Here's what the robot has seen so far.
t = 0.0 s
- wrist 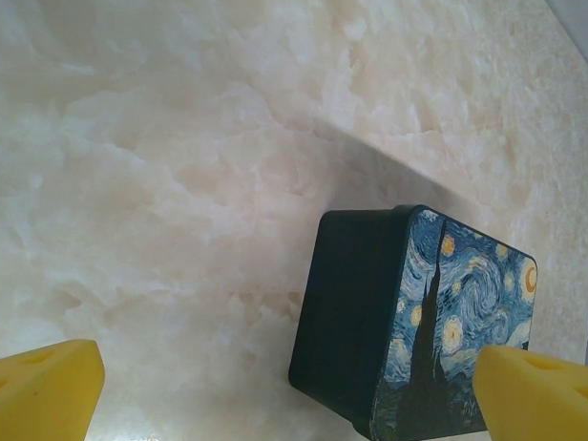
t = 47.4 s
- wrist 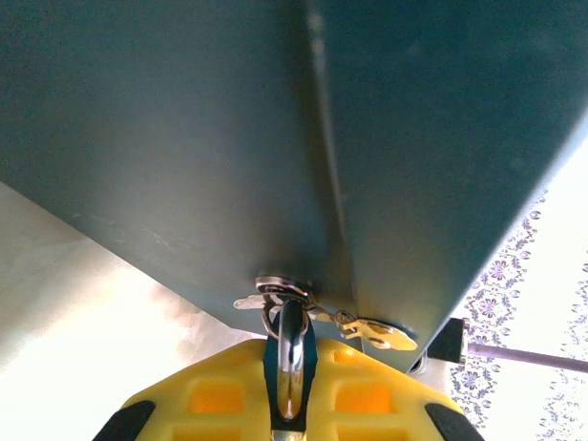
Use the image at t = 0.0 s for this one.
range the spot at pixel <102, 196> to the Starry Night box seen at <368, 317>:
0.151 m
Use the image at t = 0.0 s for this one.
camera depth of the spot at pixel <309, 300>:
0.248 m
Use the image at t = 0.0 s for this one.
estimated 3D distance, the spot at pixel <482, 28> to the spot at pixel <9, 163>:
0.435 m
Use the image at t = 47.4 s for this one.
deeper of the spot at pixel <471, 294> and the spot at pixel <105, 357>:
the spot at pixel <471, 294>
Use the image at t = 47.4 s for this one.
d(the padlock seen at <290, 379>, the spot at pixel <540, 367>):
0.634 m
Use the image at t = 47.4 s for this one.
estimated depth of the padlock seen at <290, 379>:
0.069 m
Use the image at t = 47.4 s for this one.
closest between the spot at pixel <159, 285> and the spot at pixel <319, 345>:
the spot at pixel <319, 345>
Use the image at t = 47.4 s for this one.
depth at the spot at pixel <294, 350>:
0.071 m
